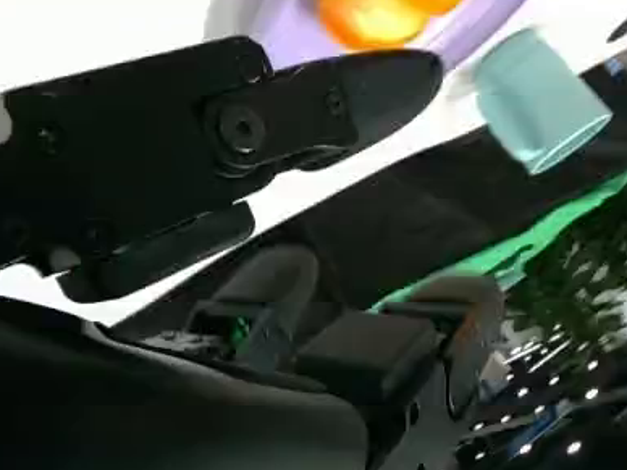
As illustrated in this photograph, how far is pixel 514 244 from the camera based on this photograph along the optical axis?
102.9 centimetres

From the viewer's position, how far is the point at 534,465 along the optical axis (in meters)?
5.10

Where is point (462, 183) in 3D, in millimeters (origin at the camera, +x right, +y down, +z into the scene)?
(235, -81, 982)

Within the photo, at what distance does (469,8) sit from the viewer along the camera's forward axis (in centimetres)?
37.3

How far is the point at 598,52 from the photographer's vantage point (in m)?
0.70

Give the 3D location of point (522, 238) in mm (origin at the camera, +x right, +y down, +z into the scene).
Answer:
(346, 5, 1021)

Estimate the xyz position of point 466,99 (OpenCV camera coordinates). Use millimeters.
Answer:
(139, -123, 567)

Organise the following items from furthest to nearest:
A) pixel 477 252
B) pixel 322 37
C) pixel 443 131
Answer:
pixel 477 252 > pixel 443 131 > pixel 322 37

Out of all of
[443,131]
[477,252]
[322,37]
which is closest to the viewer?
[322,37]

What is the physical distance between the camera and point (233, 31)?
0.29 meters

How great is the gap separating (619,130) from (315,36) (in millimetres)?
920

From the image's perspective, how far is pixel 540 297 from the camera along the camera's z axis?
4505mm

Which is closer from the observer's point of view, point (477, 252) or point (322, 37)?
point (322, 37)

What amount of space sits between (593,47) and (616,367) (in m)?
4.71

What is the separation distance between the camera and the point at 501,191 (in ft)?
3.25

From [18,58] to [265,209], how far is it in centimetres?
29.1

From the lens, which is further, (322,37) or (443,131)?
(443,131)

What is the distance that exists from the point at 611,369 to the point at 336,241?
4.56 meters

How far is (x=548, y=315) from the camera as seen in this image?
14.907 feet

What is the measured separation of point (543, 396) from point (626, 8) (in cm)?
486.8

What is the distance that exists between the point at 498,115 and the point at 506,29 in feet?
0.21

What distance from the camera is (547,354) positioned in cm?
466.0

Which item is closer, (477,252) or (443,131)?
(443,131)
